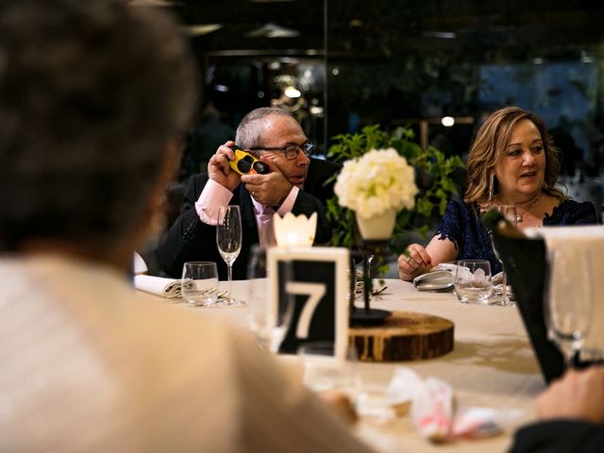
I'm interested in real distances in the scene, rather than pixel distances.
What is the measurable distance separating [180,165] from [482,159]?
3.06 m

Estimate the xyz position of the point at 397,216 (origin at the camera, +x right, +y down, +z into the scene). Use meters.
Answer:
(0.23, -0.02, 2.16)

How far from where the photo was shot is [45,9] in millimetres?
993

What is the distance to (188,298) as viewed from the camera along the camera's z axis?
278cm

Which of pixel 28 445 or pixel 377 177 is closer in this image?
pixel 28 445

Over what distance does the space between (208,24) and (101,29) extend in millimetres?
5683

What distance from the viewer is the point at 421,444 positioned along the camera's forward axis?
145 centimetres

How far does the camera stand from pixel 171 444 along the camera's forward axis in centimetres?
96

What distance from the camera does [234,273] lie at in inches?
138

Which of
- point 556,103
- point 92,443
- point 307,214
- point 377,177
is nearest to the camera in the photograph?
point 92,443

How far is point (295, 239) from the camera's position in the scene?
6.89 ft

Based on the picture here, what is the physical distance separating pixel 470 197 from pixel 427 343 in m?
1.91

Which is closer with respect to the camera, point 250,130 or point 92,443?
point 92,443

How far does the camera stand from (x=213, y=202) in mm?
3633

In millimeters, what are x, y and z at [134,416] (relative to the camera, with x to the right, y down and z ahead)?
(-175, 199, 938)

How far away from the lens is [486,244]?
3709 millimetres

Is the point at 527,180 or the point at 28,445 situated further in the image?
the point at 527,180

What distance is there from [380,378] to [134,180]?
3.21 feet

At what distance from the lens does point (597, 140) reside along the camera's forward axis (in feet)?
20.1

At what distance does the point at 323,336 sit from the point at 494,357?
0.49 m

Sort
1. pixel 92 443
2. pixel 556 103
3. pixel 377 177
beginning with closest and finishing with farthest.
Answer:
pixel 92 443
pixel 377 177
pixel 556 103

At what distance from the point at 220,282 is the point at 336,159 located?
1.12 m

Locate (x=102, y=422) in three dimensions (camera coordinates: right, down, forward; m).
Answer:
(-0.21, 0.20, 0.94)
